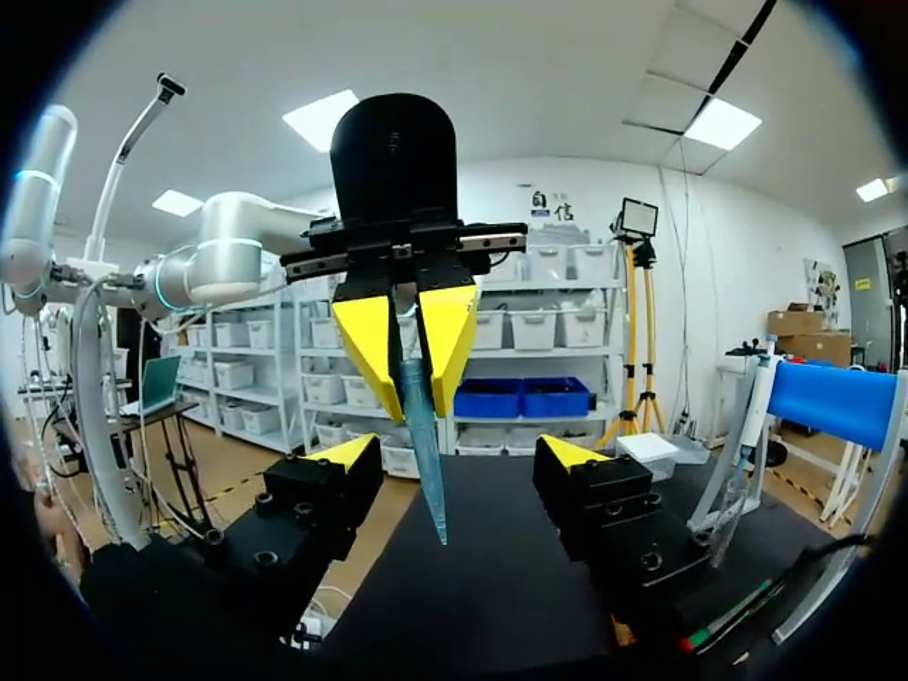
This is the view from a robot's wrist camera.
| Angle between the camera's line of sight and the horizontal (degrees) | 2 |
